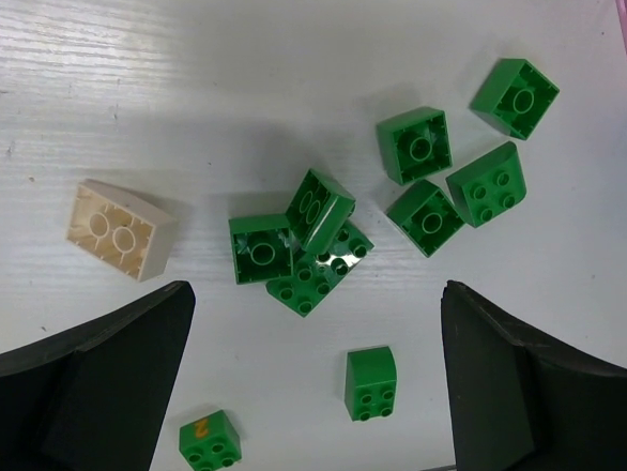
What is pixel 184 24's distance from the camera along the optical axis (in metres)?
0.20

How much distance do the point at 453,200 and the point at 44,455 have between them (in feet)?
0.80

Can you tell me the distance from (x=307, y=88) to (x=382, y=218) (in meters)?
0.09

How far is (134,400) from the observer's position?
0.351ft

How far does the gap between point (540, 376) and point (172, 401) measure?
0.848 ft

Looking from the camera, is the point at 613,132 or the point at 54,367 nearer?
the point at 54,367

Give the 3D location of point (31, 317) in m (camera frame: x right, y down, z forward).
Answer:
(-0.155, 0.045, 0.229)

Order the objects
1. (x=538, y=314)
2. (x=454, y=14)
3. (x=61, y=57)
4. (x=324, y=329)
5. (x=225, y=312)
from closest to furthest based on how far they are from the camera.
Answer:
(x=61, y=57) < (x=454, y=14) < (x=225, y=312) < (x=324, y=329) < (x=538, y=314)

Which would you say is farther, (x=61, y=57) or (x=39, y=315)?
(x=39, y=315)

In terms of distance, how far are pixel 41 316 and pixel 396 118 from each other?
224mm

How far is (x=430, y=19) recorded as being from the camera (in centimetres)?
22.0

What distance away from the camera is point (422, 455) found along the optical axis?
0.36 meters

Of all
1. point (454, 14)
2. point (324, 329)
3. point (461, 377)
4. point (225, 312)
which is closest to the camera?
point (461, 377)

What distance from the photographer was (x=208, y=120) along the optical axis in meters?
0.21

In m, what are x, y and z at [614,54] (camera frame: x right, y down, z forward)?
(0.184, -0.111, 0.255)

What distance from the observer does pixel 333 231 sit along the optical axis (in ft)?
0.67

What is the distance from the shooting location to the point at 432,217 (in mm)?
249

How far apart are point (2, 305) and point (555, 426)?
0.26 m

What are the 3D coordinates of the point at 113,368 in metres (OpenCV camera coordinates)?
(-0.047, 0.031, 0.098)

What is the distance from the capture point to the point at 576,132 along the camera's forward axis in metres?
0.27

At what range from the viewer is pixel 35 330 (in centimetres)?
23.3

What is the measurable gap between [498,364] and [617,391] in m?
0.03

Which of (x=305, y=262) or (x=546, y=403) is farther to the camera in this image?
(x=305, y=262)
